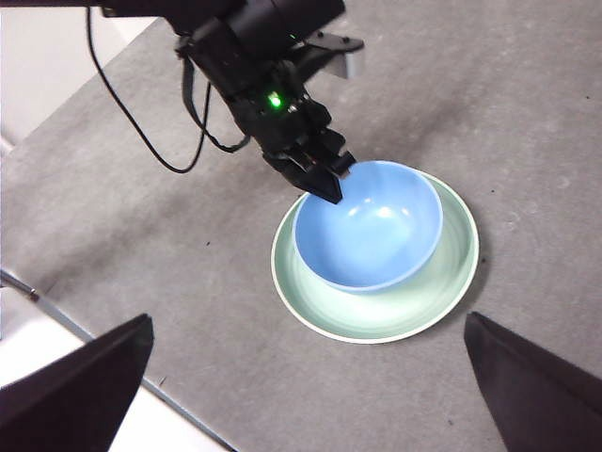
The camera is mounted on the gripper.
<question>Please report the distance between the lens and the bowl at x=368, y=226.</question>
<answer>roughly 17 inches</answer>
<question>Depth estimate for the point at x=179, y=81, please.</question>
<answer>roughly 28 inches</answer>
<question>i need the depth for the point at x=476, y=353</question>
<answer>roughly 4 inches</answer>
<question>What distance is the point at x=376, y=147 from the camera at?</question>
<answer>roughly 20 inches</answer>
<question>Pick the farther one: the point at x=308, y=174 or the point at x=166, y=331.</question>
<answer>the point at x=166, y=331</answer>
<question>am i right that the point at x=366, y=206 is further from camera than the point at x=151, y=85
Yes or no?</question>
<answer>no</answer>
